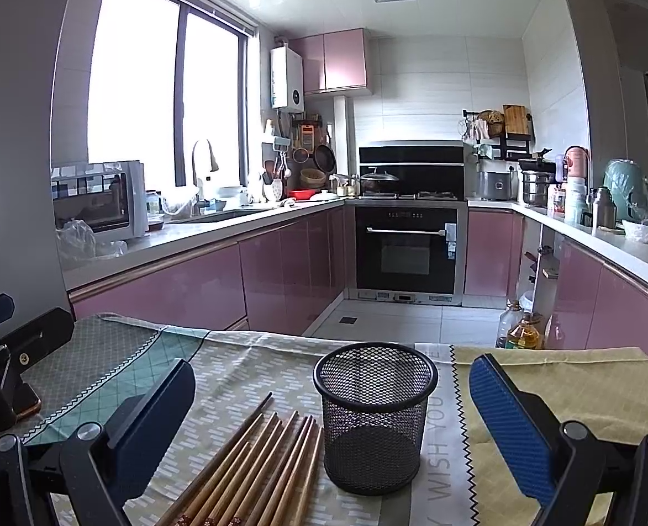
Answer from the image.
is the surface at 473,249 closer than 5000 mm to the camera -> yep
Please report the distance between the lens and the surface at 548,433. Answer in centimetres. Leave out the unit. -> 6.3
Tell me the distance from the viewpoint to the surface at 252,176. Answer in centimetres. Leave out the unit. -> 251.6
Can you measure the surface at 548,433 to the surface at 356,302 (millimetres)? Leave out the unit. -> 2601
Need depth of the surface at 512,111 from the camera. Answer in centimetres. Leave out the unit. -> 234.4
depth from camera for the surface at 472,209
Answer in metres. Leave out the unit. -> 2.227
